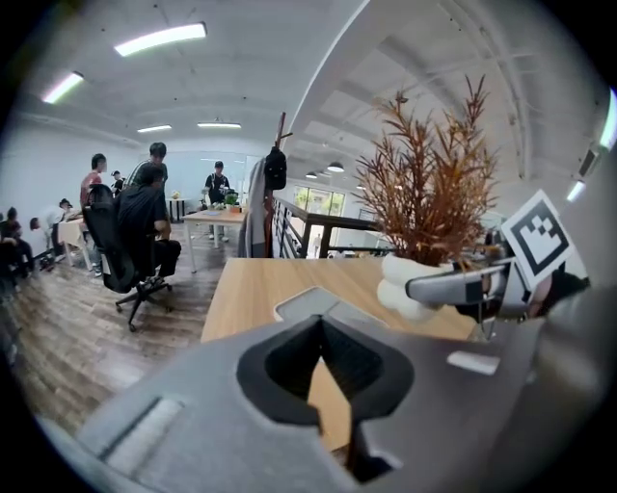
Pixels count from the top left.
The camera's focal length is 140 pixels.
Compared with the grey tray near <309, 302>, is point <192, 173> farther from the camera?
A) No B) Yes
B)
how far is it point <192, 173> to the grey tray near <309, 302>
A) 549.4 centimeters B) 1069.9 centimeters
A)
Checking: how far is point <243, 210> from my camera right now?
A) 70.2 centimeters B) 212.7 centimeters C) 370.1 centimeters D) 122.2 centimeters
B)
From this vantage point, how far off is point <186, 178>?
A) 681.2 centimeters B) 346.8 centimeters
B)
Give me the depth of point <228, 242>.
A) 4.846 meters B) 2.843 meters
B)
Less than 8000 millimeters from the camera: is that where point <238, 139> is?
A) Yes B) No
A)
